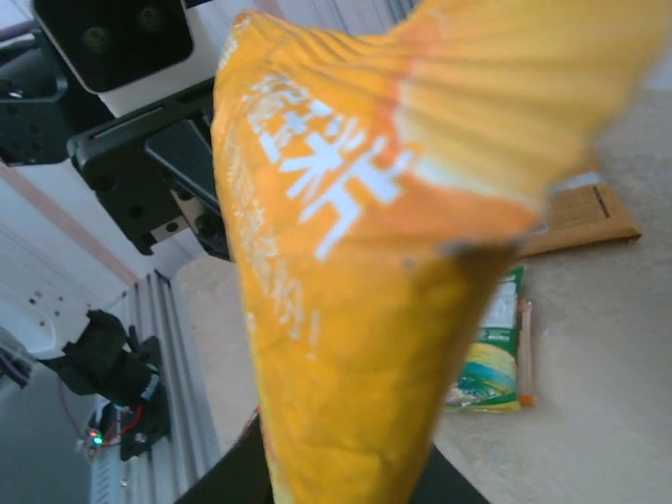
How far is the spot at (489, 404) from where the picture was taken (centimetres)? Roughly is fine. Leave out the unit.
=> 33
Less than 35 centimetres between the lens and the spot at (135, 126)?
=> Yes
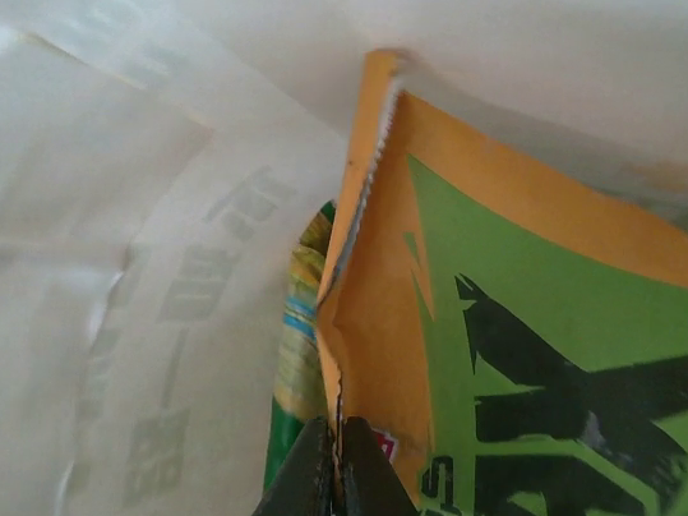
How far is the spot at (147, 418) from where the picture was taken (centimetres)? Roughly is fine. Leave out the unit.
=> 11
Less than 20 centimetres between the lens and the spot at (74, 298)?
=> Yes
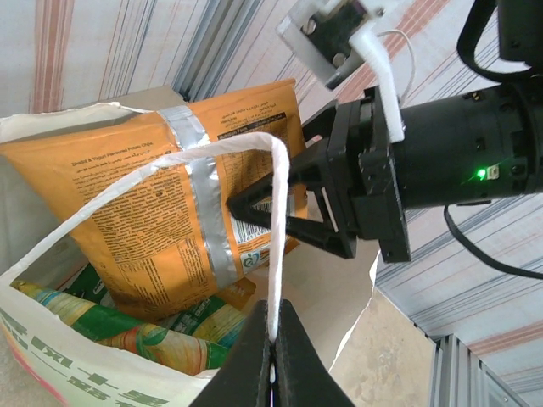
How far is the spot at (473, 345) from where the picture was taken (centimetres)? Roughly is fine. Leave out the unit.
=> 65
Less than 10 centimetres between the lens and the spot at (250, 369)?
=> Yes
